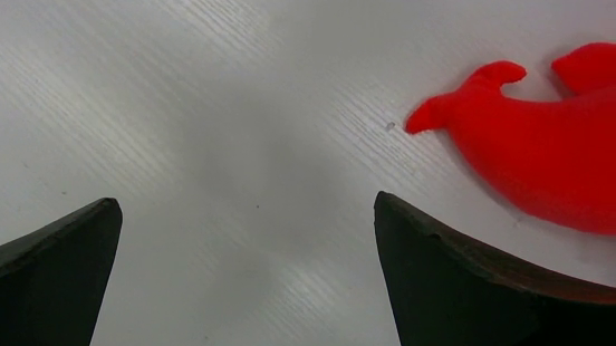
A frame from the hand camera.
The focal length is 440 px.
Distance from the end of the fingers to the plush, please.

15.2 centimetres

